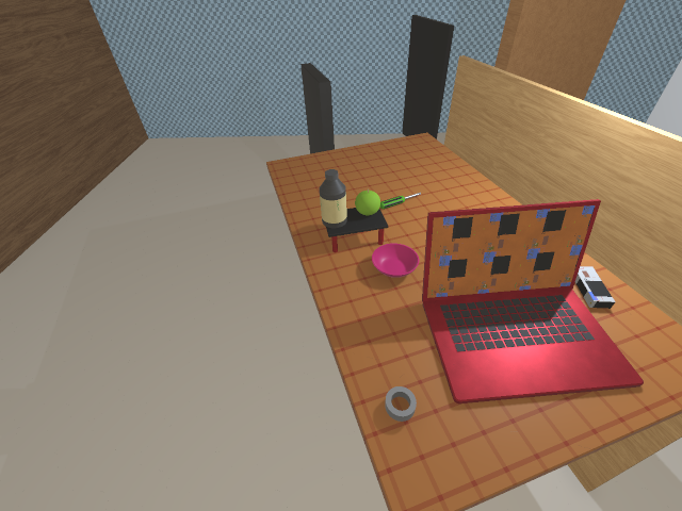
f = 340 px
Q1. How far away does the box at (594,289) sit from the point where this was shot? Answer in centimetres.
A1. 72.2

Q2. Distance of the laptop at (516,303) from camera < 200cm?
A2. Yes.

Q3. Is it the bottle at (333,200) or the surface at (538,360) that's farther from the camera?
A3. bottle at (333,200)

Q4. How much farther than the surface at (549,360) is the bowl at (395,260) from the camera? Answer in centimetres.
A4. 22.1

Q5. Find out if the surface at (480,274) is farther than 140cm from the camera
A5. No.

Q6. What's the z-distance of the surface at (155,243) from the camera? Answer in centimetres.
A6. 224.3

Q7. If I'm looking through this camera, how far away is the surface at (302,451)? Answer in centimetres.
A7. 128.2

